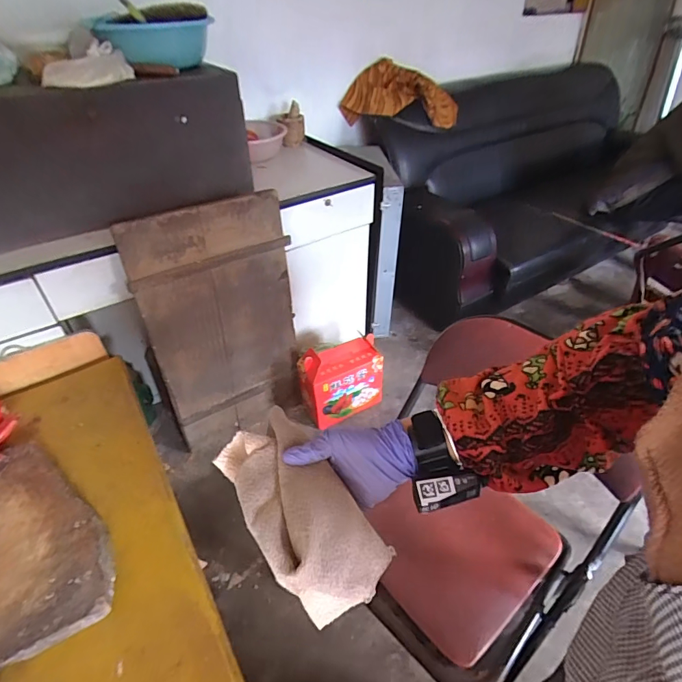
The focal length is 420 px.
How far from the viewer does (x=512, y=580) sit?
2.649 ft

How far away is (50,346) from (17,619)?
65.4 centimetres

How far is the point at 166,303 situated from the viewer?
117.1 cm

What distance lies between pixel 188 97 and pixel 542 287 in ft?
5.858

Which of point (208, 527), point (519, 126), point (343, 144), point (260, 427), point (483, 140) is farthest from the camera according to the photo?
point (519, 126)

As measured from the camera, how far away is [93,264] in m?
1.053

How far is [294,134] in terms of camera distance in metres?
1.611

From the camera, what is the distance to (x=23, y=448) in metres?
0.908

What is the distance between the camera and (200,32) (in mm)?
1148

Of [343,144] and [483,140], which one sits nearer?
[343,144]

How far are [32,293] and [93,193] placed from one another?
0.307 meters

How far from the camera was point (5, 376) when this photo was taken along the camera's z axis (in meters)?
1.056

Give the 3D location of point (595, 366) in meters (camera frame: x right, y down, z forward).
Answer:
(0.204, 0.020, 0.340)

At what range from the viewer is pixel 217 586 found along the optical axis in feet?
3.765

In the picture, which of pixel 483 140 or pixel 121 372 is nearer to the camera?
pixel 121 372

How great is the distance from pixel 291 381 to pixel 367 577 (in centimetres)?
115.5

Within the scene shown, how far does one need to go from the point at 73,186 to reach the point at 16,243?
0.202 metres

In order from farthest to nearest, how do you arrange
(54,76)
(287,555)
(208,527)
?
(208,527), (54,76), (287,555)

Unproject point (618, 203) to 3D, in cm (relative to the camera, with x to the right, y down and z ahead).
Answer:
(129.4, -64.0, 198.0)

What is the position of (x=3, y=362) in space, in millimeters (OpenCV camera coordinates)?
(-833, 52, 1048)

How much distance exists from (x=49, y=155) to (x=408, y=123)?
1428 mm

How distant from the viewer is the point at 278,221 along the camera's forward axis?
4.174 ft

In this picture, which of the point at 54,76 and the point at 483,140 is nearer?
the point at 54,76
